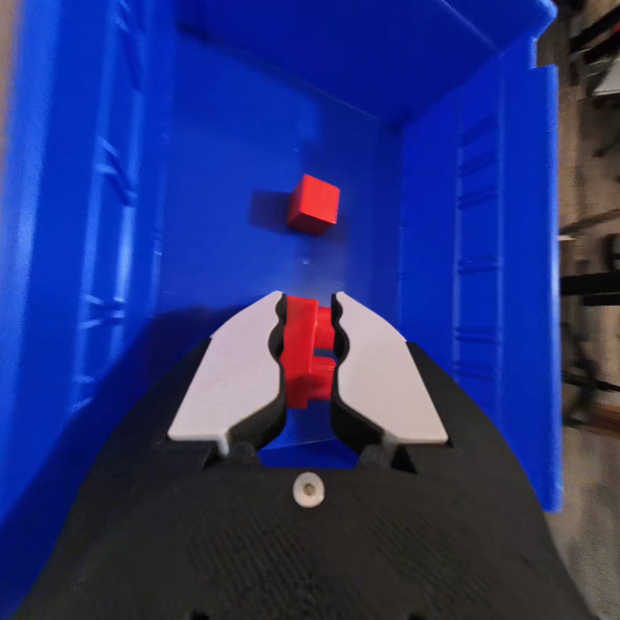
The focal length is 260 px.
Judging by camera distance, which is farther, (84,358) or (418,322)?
(418,322)

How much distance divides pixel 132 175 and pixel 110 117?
0.94 inches

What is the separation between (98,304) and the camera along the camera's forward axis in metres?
0.08

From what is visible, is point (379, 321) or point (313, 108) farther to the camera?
point (313, 108)

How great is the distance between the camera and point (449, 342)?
0.18 metres

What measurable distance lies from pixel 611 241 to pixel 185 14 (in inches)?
117.84

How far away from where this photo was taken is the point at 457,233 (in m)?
0.18

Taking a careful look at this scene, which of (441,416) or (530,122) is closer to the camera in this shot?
(441,416)

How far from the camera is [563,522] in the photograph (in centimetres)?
158.6

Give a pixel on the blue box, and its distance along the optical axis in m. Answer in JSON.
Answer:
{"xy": [100, 234], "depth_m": 0.081}

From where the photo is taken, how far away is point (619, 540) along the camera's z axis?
1.89 meters

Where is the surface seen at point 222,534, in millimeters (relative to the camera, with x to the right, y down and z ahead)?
(-15, 38, 44)

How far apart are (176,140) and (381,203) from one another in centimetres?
15.5

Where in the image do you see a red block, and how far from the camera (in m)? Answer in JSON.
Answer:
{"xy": [303, 352], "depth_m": 0.135}

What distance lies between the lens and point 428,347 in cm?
19.8

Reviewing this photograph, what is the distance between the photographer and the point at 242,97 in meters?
0.17

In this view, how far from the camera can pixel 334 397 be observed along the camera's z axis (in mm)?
73

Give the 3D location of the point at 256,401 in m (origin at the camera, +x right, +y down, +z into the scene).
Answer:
(-0.015, 0.025, 0.072)

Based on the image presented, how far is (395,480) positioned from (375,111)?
257 millimetres
